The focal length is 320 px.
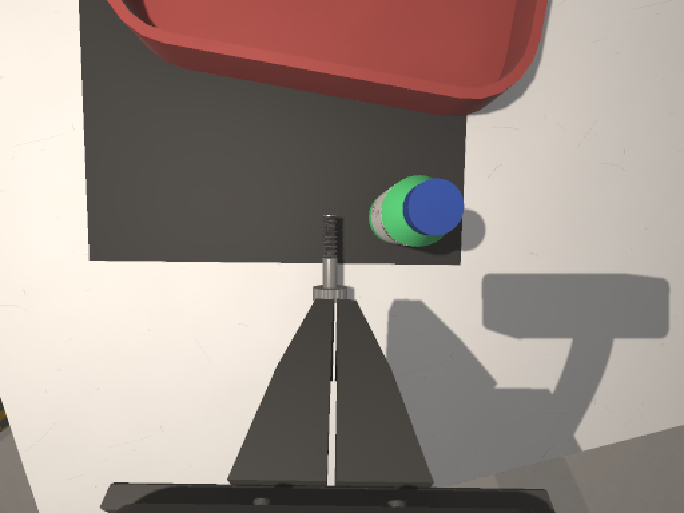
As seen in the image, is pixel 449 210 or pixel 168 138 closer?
pixel 449 210

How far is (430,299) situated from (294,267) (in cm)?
12.3

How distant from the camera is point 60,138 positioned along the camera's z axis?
0.26 meters

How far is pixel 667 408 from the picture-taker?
29.8 cm

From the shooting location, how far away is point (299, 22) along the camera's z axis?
255 mm

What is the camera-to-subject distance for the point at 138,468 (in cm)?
27.9

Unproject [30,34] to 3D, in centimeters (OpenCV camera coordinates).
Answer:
(-24.6, -17.6, 25.0)

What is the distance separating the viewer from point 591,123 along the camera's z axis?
0.903ft

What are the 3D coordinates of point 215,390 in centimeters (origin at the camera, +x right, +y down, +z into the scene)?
(-11.0, 11.7, 27.7)

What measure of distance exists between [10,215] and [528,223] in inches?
17.17

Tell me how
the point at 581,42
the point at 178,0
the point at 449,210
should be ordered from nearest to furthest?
the point at 449,210 < the point at 178,0 < the point at 581,42

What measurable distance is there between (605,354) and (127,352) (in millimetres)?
427

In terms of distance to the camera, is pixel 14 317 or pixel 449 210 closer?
pixel 449 210

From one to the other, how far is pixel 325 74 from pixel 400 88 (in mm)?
56

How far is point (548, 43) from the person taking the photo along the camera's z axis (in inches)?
10.58

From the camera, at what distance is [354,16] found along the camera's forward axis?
257 millimetres

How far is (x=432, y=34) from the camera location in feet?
0.85
